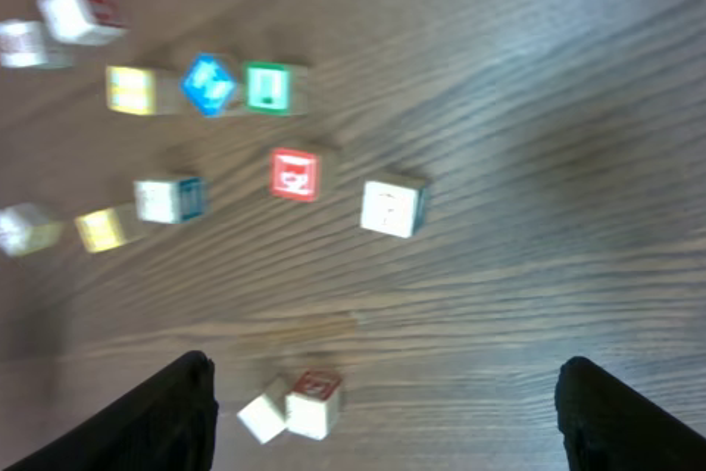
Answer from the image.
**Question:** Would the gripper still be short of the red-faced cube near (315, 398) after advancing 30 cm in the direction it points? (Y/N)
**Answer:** N.

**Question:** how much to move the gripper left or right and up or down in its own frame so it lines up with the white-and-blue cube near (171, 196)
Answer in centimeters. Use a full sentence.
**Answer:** To line the gripper up with the white-and-blue cube near (171, 196) in its own frame, it should move 16.0 cm to the left and 6.3 cm down.

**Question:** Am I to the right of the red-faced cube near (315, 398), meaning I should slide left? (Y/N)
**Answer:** Y.

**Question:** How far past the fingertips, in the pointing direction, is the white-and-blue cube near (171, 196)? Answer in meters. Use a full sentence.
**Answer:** Moving straight along its axis, the tool tip reaches the level of the white-and-blue cube near (171, 196) after 0.233 m.

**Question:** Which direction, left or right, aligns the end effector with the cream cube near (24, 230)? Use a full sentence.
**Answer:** The lateral correction needed for the cream cube near (24, 230) is to the left.

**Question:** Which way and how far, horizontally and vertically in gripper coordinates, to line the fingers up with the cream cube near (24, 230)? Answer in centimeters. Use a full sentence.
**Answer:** The alignment correction needed for the cream cube near (24, 230) in the end effector's frame is 31.4 cm to the left and 11.3 cm down.

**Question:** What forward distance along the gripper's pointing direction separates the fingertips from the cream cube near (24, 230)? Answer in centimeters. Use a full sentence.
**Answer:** Ignoring sideways offset, the cream cube near (24, 230) is ahead of the fingertips along the gripper's pointing direction by 27.6 cm.

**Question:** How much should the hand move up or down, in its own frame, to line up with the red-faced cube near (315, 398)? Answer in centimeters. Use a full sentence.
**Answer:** The up/down move of the end effector in its own frame that lines it up with the red-faced cube near (315, 398) is 19.4 cm down.

